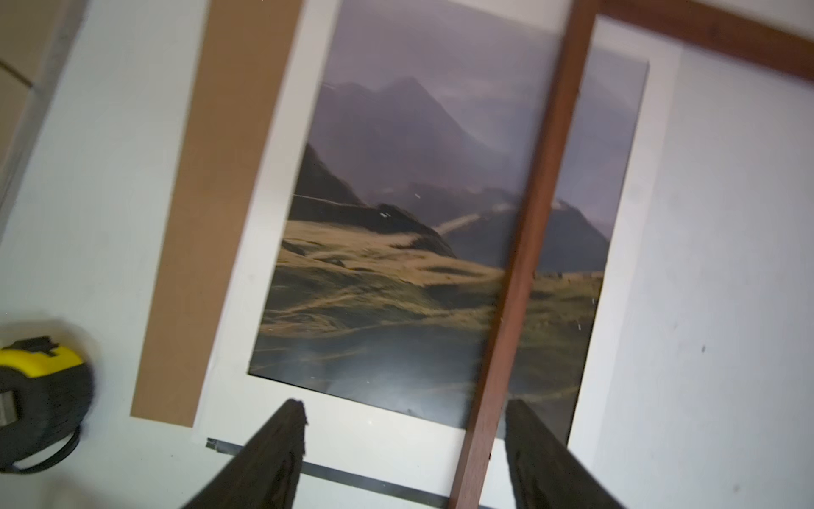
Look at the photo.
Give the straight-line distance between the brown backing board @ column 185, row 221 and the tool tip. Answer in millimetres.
225
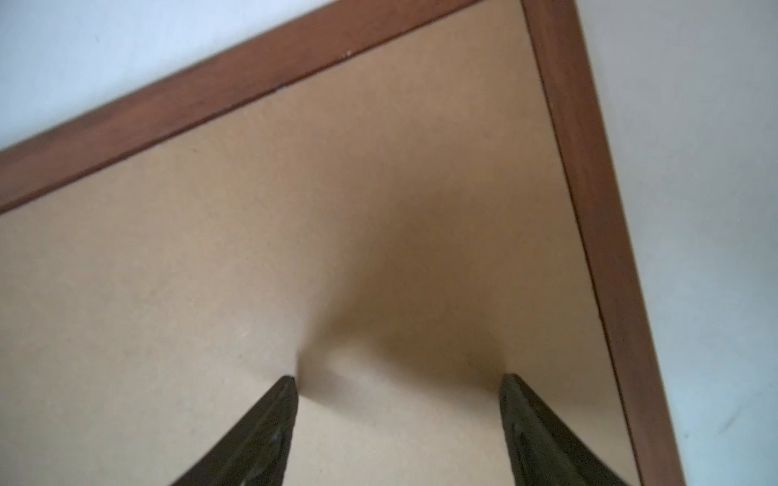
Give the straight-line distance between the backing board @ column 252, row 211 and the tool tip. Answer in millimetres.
77
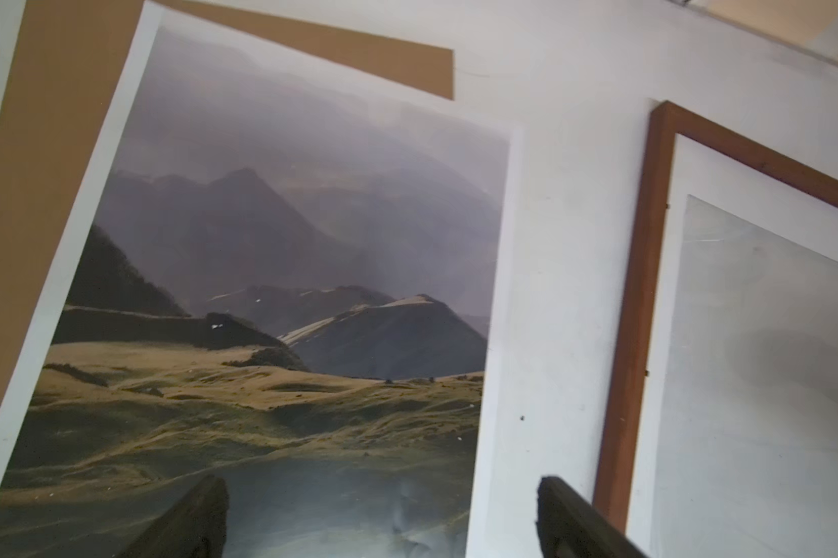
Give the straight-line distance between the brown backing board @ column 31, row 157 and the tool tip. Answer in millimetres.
291
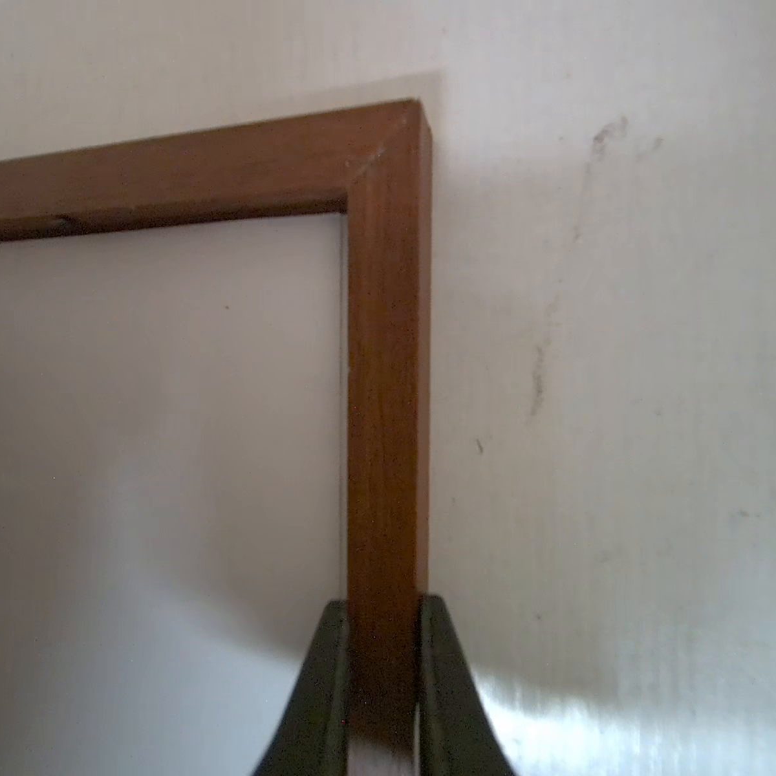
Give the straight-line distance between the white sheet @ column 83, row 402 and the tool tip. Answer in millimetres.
98
